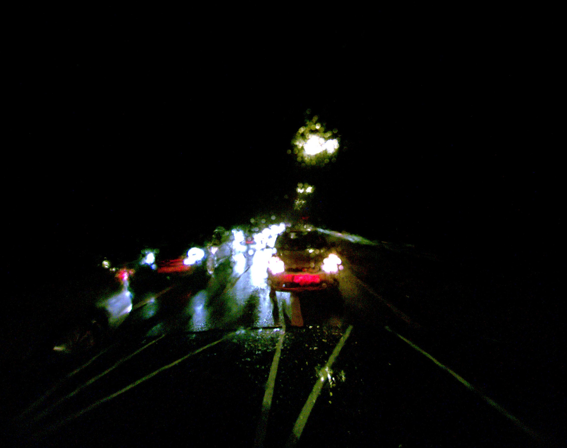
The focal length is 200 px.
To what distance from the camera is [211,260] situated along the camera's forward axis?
6.65 metres

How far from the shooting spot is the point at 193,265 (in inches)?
229

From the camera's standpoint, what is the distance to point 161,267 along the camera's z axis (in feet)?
18.1

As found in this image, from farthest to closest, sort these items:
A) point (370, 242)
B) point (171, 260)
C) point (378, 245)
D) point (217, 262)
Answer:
point (370, 242) → point (378, 245) → point (217, 262) → point (171, 260)

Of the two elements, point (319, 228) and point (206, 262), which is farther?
point (319, 228)

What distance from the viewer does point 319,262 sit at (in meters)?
4.39

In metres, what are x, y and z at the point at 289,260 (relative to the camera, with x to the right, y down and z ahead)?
(0.10, 0.76, 4.48)

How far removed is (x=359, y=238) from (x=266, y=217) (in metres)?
65.4

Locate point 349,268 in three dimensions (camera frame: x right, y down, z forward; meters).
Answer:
(2.36, 1.51, 7.20)

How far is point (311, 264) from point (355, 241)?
723 centimetres

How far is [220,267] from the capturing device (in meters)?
8.17

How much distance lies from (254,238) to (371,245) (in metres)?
7.71

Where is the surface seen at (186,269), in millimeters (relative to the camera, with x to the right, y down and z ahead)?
(-2807, 1218, 5670)

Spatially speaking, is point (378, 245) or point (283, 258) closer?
point (283, 258)

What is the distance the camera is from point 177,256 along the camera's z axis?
570cm

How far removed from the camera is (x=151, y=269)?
5474mm

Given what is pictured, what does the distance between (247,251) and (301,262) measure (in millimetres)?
9525

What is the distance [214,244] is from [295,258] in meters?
3.78

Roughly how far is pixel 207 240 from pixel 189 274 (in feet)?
11.2

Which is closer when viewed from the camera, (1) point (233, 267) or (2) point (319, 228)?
(1) point (233, 267)

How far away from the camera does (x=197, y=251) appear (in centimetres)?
606

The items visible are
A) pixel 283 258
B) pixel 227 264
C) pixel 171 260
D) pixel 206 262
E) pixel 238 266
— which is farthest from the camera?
pixel 227 264

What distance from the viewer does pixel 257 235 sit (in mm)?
13926
